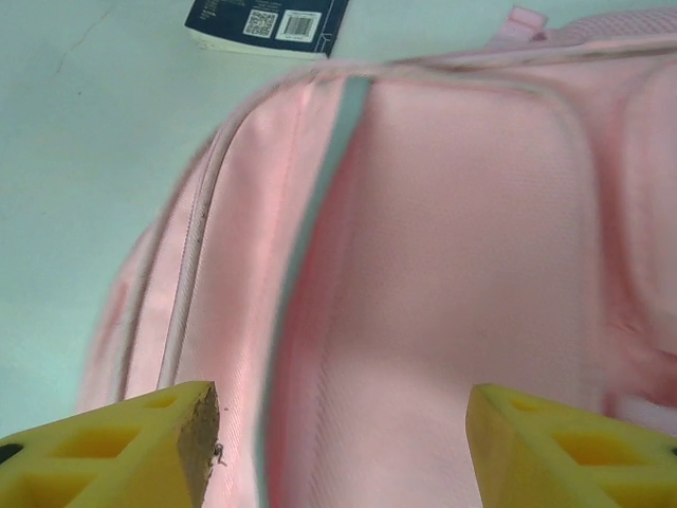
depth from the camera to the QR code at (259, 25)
35.6 cm
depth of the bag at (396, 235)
16.5 cm
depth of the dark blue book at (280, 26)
35.3 cm
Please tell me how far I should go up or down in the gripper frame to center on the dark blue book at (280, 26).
up by 8.7 cm
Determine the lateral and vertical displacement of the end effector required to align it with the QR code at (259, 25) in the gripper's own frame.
left by 7.1 cm / up by 8.8 cm
